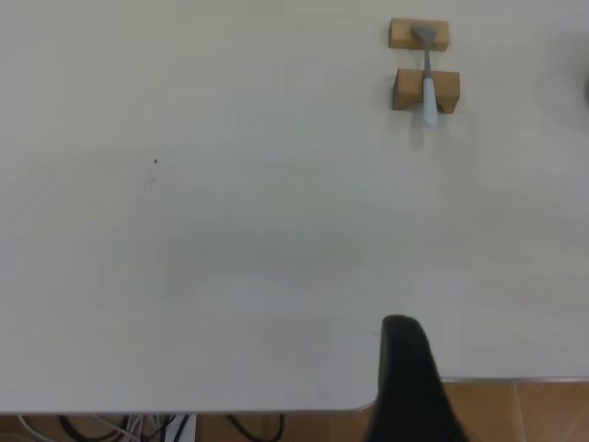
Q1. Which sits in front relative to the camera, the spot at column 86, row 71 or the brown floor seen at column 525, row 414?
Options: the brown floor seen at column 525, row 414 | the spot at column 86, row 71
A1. the spot at column 86, row 71

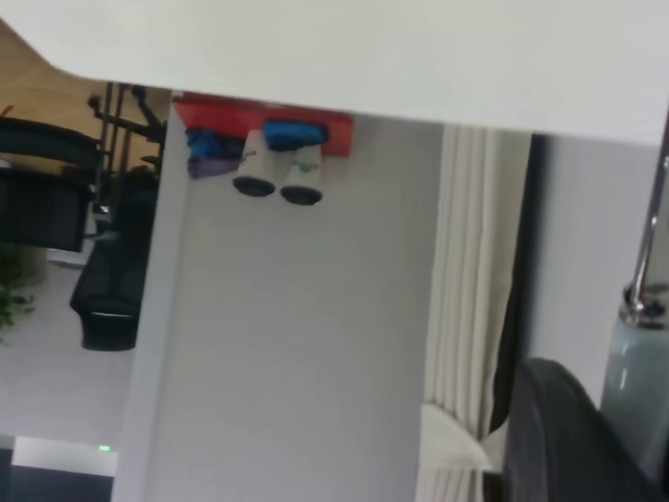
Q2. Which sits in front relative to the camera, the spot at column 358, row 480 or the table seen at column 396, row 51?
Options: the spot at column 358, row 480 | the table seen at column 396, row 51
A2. the table seen at column 396, row 51

